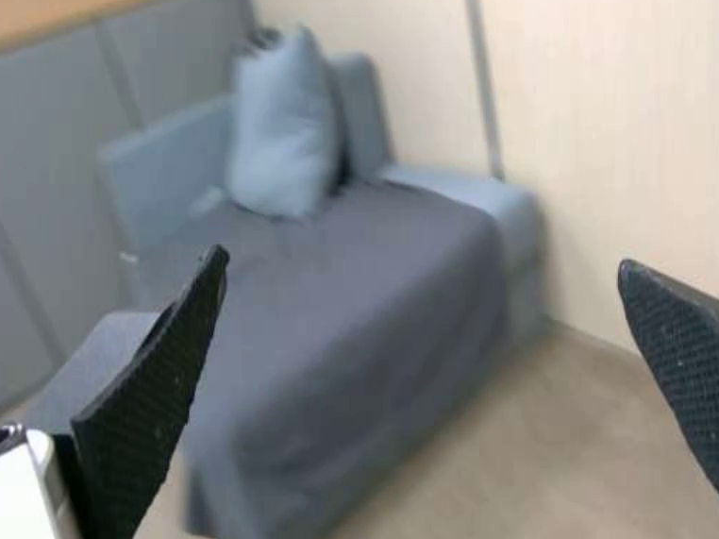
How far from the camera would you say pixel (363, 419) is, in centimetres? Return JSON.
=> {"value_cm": 82.2}
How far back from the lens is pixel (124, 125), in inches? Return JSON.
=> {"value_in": 68.8}
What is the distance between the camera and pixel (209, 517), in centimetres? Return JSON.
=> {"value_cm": 73.0}
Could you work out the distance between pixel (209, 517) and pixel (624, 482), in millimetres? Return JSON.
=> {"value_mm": 683}
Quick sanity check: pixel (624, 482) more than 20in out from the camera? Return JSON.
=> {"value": true}
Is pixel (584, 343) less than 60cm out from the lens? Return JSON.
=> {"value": false}
